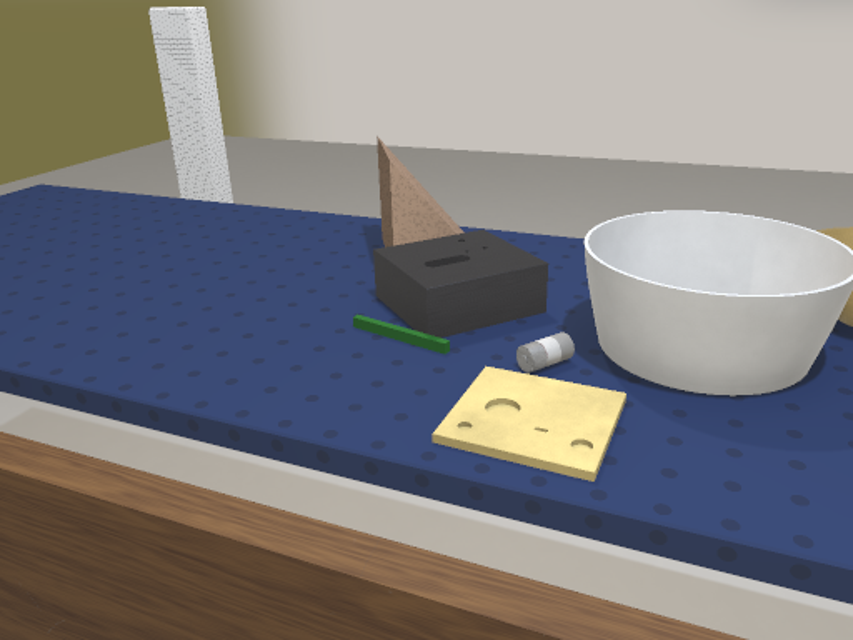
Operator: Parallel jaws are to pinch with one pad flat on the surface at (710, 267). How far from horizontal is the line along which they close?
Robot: Approx. 13 deg
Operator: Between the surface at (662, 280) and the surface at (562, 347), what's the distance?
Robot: Approx. 193 millimetres
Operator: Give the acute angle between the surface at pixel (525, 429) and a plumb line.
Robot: Approx. 90 deg
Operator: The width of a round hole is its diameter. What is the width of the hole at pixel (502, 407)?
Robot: Approx. 30 millimetres
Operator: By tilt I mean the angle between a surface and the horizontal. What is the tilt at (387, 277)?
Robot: Approx. 90 deg
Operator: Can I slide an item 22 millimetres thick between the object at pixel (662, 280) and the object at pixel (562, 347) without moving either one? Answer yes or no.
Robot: Yes
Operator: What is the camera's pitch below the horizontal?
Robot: Approx. 25 deg
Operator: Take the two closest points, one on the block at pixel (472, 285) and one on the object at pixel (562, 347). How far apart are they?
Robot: Approx. 82 millimetres
